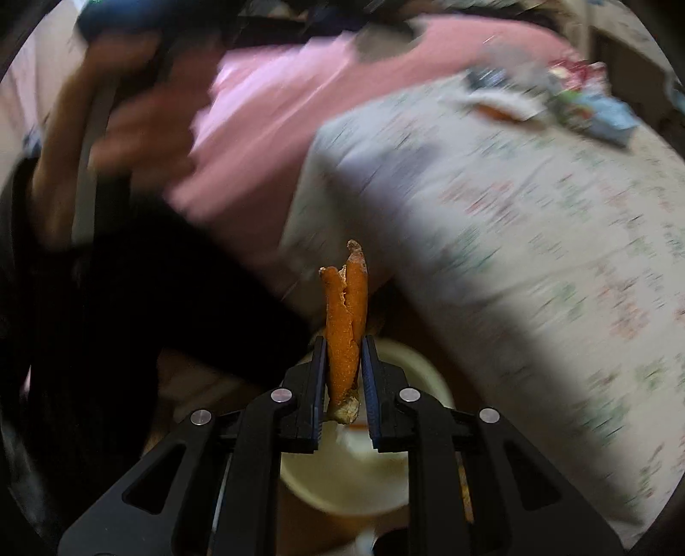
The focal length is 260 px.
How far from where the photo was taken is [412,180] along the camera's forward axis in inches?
6.92

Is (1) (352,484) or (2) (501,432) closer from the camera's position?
(2) (501,432)

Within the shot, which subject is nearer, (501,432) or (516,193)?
(501,432)

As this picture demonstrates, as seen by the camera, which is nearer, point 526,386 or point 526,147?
point 526,386

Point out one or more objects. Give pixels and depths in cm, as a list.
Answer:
- long orange peel strip [344, 325]: 11.2 cm

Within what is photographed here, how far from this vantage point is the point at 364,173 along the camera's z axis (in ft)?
0.65

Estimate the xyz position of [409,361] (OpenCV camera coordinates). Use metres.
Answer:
(0.077, 0.094, 0.282)

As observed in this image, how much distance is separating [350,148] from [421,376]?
24.7 centimetres

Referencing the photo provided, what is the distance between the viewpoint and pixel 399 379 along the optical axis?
0.09m

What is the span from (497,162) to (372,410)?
200mm

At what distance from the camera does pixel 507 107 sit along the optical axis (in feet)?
0.57

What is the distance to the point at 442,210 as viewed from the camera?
0.16m

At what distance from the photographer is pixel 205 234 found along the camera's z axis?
10.21 inches

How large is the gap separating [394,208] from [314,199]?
13.2 cm

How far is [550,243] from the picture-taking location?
0.13 meters

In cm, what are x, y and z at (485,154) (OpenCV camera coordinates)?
(11.8, -10.1, 17.6)

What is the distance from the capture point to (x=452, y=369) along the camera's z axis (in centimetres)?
47.8

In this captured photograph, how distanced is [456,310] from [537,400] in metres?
0.08
